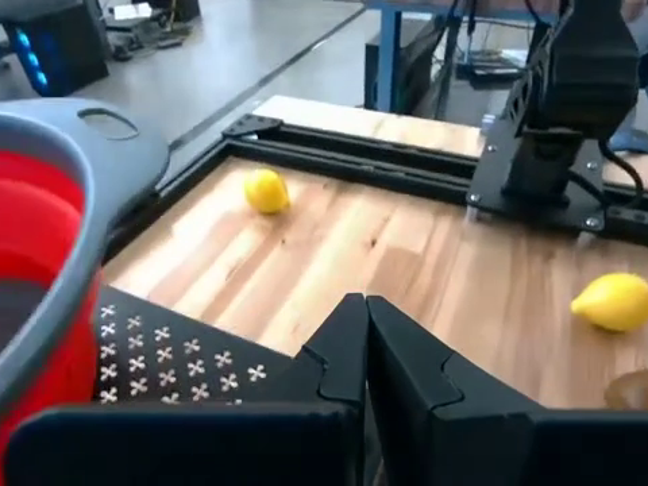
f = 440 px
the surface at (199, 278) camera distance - 40.6 cm
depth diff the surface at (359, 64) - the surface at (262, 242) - 275.3 cm
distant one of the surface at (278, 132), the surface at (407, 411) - the surface at (278, 132)
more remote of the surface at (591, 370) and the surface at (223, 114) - the surface at (223, 114)
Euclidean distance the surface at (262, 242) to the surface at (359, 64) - 306.3 cm
